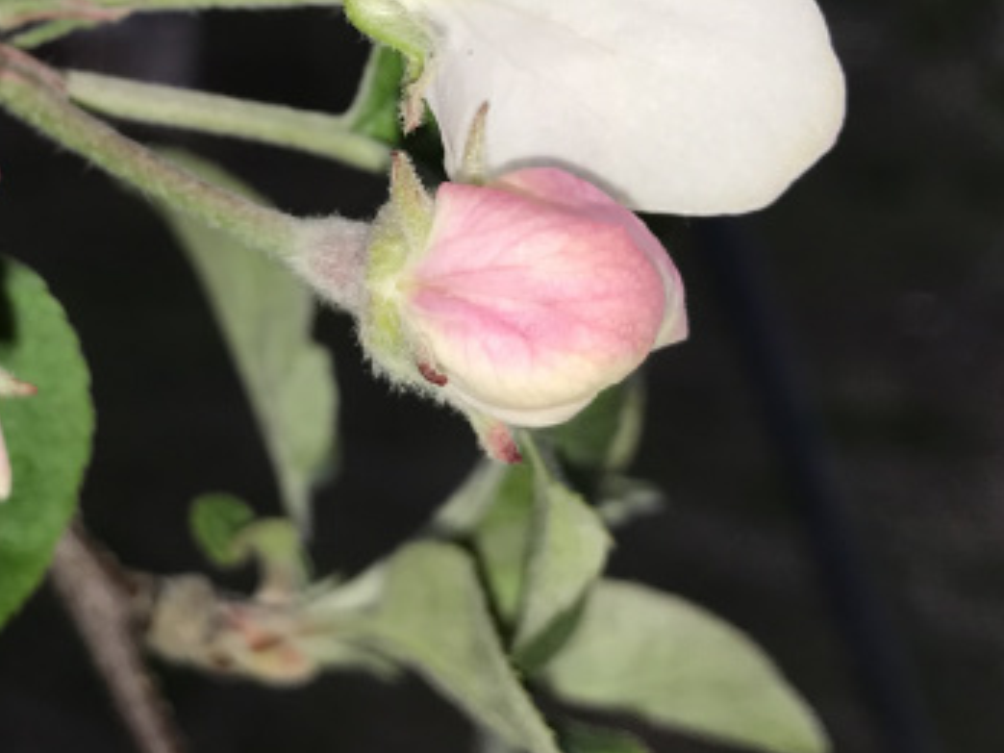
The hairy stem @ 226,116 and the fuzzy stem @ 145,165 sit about 0.016 m from each other.
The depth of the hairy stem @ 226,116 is 0.185 m.
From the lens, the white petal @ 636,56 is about 0.162 m away.
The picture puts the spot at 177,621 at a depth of 0.223 m.
